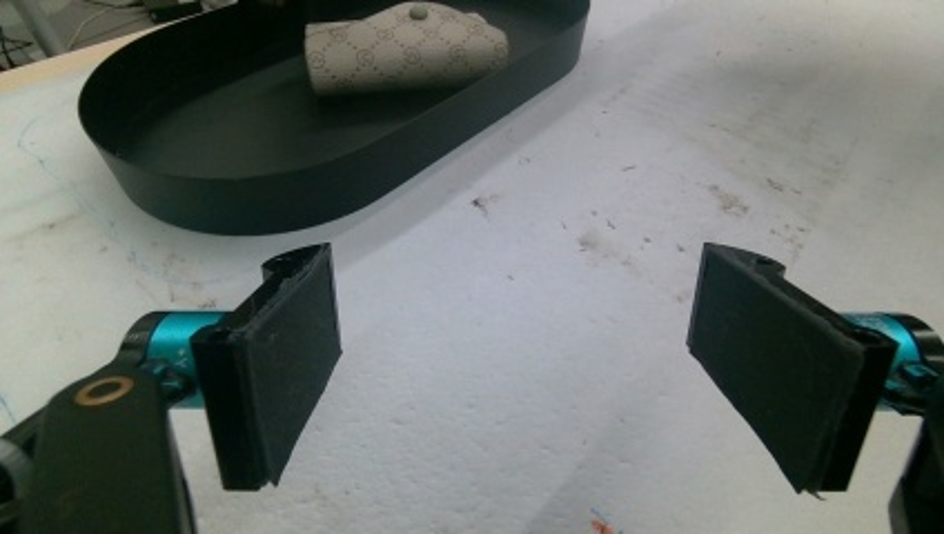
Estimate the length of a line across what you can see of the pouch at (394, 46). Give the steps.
Physical size ≈ 10.7 cm
Endpoints: (305, 53), (507, 38)
Size in pixels = √((507 - 305)² + (53 - 38)²) = 203 px
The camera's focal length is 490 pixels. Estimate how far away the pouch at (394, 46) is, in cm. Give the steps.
Depth = focal length × physical size / size in pixels = 490 × 10.7 / 203 = 25.8 cm
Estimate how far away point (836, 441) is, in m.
0.068
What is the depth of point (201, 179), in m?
0.176
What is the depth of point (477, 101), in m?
0.237
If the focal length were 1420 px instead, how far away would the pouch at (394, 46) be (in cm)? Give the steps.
Depth = focal length × physical size / size in pixels = 1420 × 10.7 / 203 = 74.8 cm
